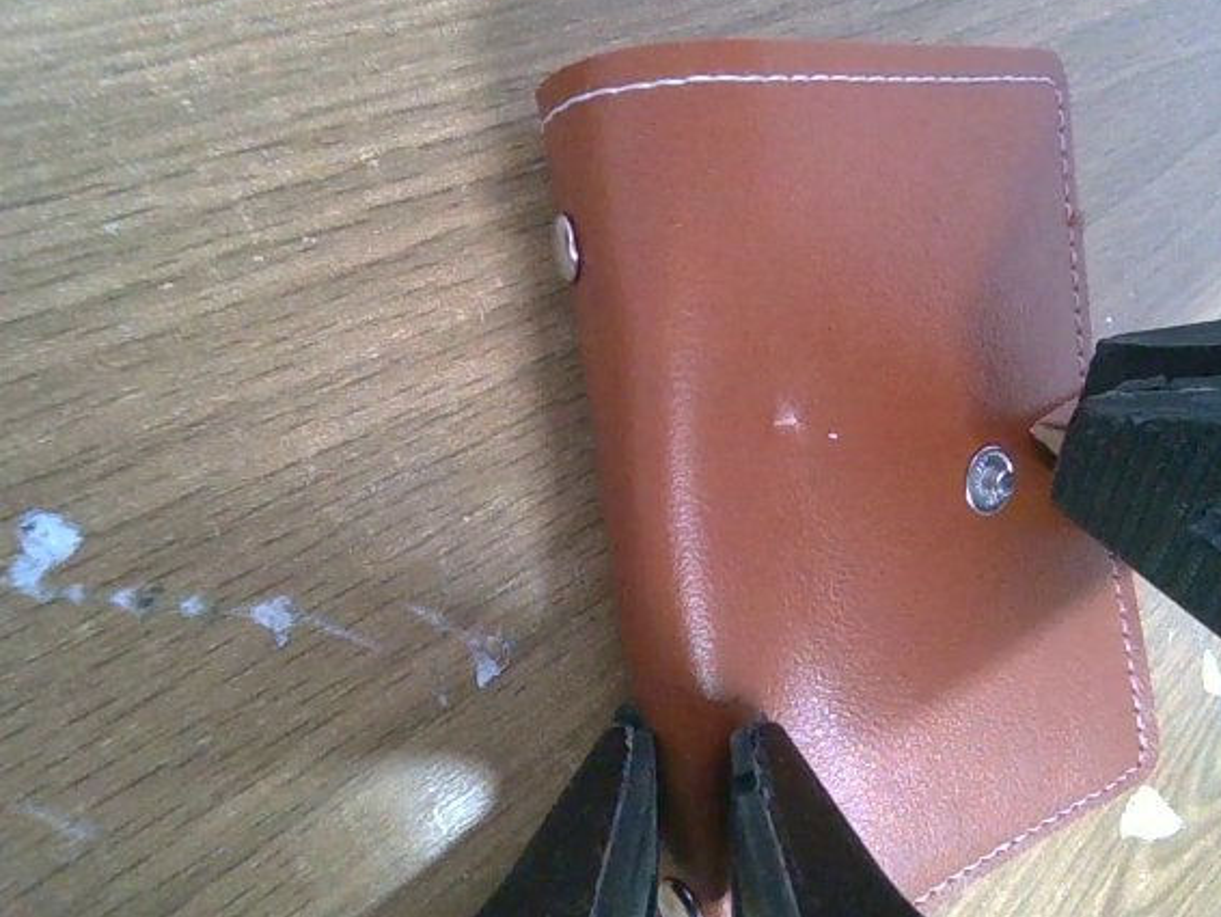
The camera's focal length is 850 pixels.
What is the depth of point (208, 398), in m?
0.074
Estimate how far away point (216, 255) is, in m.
0.074
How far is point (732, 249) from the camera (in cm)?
8.4
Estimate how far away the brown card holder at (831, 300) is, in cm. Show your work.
Real span ≈ 10.2 cm
Edges: (794, 43), (929, 900)
Span in pixels = √((929 − 794)² + (900 − 43)²) = 868 px
Depth = focal length × real span ÷ span in pixels = 850 × 10.2 ÷ 868 = 10.0 cm
